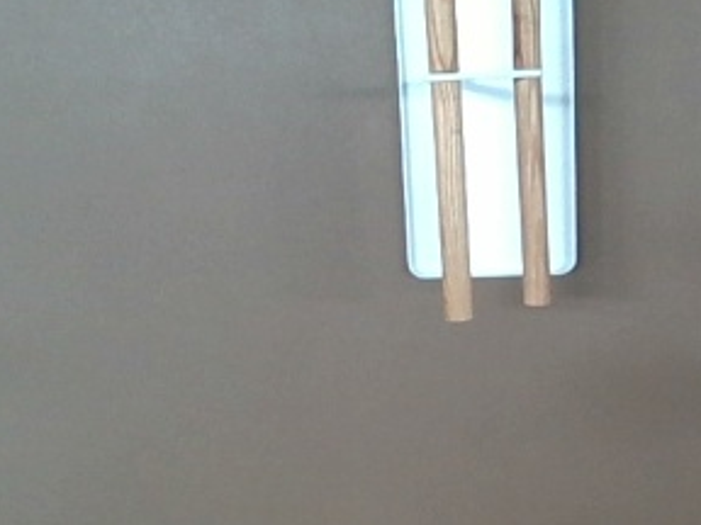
What depth does the camera see point (20, 219) at?
=> 25.6 in, roughly.
At what distance from the camera does point (144, 319) appear?
=> About 25.4 in from the camera.
What distance separates point (580, 460) from the camera?
=> Depth: 24.0 in.
Estimate how far from the lens point (303, 339) is.
=> About 24.8 in.
Estimate how far from the lens point (417, 30) is.
=> Close to 22.8 in.
What's the range from the camera to point (142, 171)?
=> Roughly 24.8 in.
How far do you reckon point (142, 171) is from point (144, 319)?
=> Roughly 3.8 in in a straight line.
Give the depth of point (307, 222) relative to the camera.
=> Around 24.2 in.
